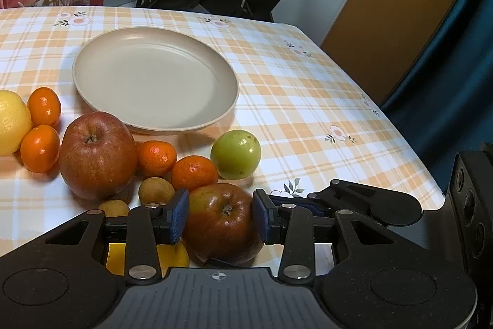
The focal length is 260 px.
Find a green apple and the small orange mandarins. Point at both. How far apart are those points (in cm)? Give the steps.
Green apple: at (236, 154), depth ≈ 22.7 cm
Small orange mandarins: at (194, 172), depth ≈ 20.3 cm
Difference in the image plane ≈ 3.7 cm
Depth difference = 22.7 − 20.3 = 2.4 cm
Distance = √(difference in the image plane² + depth difference²) = √(3.7² + 2.4²) = 4.4 cm
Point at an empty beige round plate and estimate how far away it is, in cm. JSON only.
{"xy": [155, 78], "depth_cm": 31.0}
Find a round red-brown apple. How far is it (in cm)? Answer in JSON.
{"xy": [223, 222], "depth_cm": 14.4}
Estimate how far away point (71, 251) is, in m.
0.064
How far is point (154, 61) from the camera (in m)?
0.329
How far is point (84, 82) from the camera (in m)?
0.254
